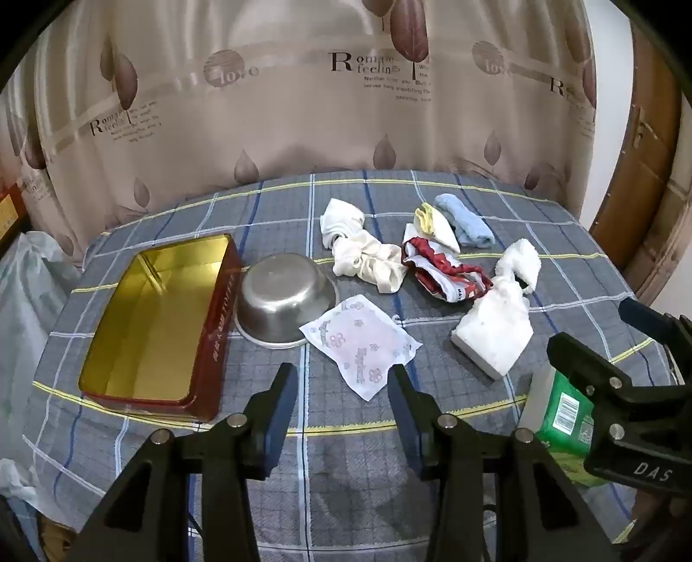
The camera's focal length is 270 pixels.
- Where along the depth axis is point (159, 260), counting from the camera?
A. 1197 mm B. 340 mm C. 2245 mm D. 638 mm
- B
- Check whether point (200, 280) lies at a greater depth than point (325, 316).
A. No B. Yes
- B
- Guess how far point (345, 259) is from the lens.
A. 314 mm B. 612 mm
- A
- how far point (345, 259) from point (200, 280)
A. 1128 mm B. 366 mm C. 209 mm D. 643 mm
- C
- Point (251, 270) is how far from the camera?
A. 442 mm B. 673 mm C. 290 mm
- C
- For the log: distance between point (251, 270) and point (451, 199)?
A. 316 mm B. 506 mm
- A
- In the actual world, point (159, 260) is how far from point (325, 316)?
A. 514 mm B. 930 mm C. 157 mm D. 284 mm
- D
